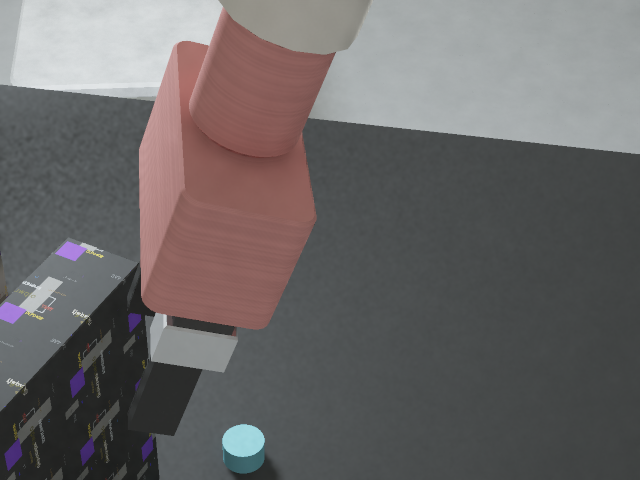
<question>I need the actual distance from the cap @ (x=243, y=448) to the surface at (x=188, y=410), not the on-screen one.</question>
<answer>The segment joining the cap @ (x=243, y=448) and the surface at (x=188, y=410) has a length of 3.0 inches.</answer>
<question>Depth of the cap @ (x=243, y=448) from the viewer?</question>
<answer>The cap @ (x=243, y=448) lies at roughly 38.7 inches from the camera.</answer>
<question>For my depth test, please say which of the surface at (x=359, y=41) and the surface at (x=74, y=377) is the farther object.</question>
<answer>Comparing how far the surface at (x=359, y=41) and the surface at (x=74, y=377) are from the camera, the farther is the surface at (x=359, y=41).</answer>
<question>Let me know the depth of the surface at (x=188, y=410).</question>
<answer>The surface at (x=188, y=410) has a depth from the camera of 40.8 inches.</answer>
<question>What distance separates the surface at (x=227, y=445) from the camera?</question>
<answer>From the lens, the surface at (x=227, y=445) is about 38.8 inches away.</answer>
